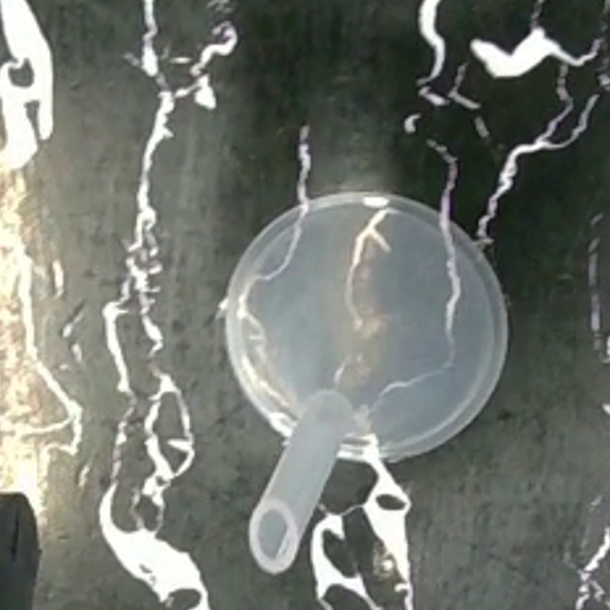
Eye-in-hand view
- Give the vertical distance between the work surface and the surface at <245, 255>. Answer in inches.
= 0.0
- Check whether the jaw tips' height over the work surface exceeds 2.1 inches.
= yes
